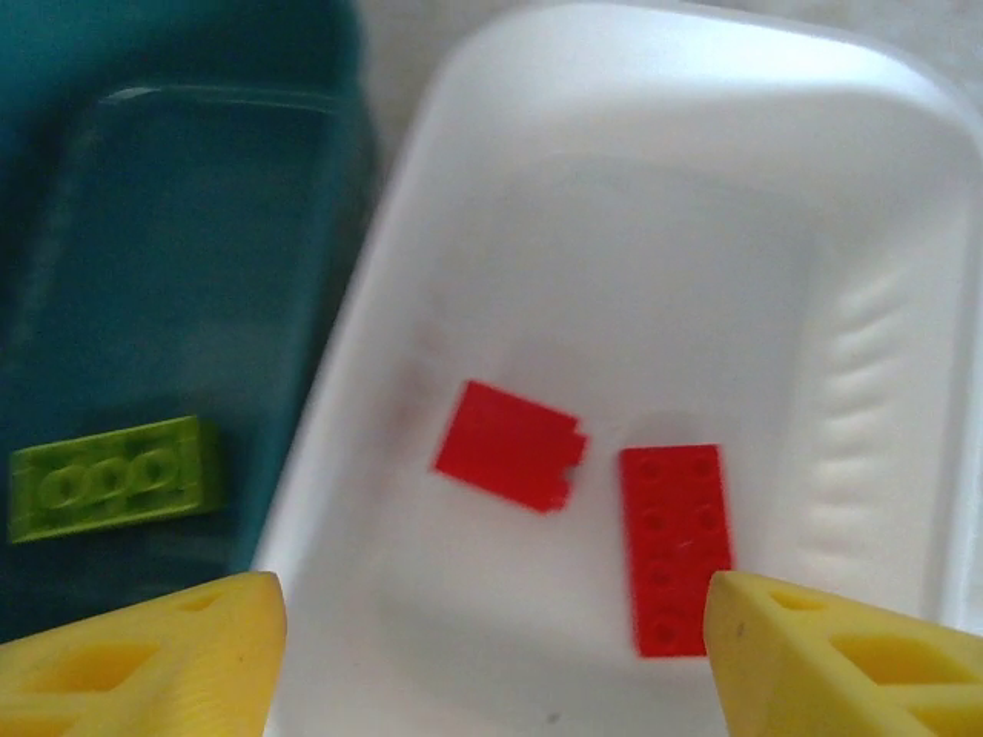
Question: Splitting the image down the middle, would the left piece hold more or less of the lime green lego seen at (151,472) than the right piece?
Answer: More.

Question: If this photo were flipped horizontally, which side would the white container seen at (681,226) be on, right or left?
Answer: Left.

